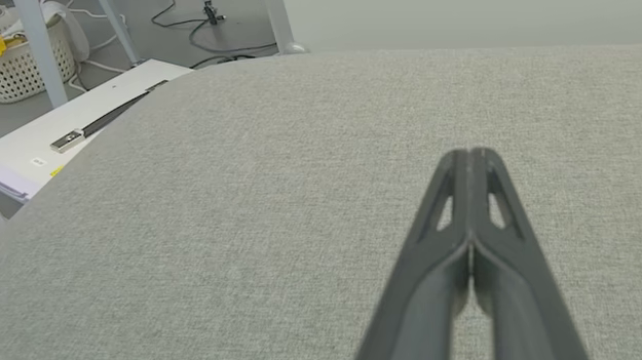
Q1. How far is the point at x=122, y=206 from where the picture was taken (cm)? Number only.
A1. 35.0

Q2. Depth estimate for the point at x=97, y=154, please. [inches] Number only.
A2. 16.5

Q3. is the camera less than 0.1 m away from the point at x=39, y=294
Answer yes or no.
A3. No

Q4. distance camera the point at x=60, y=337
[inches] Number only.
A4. 11.1

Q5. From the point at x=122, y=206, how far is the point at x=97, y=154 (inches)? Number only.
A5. 3.4

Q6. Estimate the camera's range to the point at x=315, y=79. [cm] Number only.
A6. 42.0

